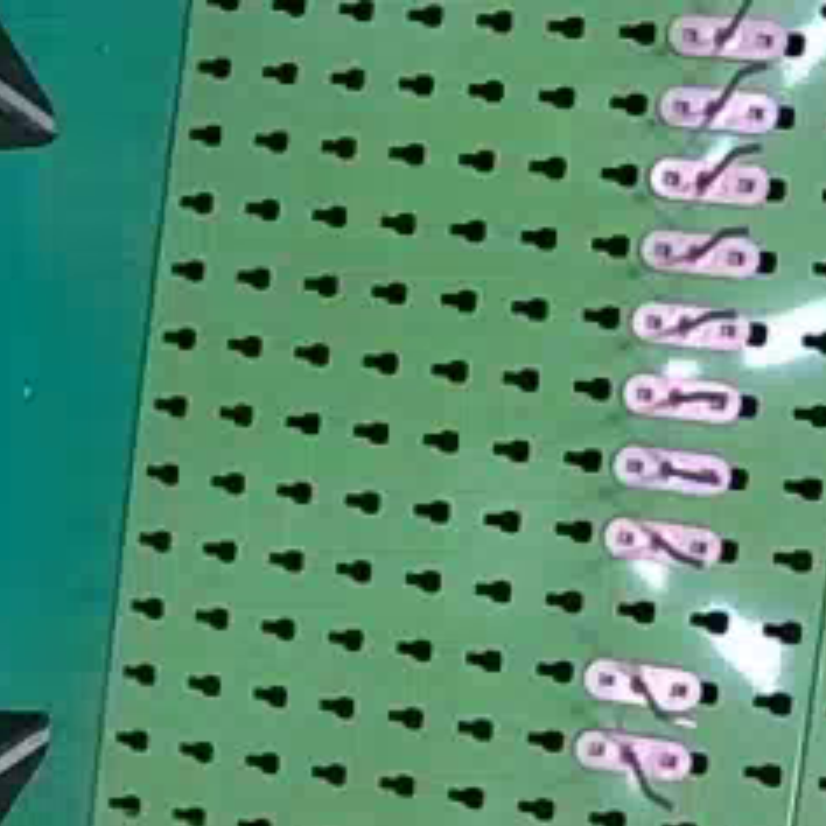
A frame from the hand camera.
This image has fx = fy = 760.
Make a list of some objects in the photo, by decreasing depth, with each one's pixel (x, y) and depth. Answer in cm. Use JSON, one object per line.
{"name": "pink plastic clip", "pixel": [624, 537], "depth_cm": 64.1}
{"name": "pink plastic clip", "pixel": [628, 754], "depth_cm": 64.0}
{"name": "pink plastic clip", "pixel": [687, 180], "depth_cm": 64.0}
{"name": "pink plastic clip", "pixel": [656, 687], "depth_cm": 63.7}
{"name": "pink plastic clip", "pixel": [656, 397], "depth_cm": 63.6}
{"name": "pink plastic clip", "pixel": [747, 113], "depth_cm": 63.5}
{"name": "pink plastic clip", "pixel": [722, 330], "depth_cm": 63.3}
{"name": "pink plastic clip", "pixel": [694, 474], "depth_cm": 63.1}

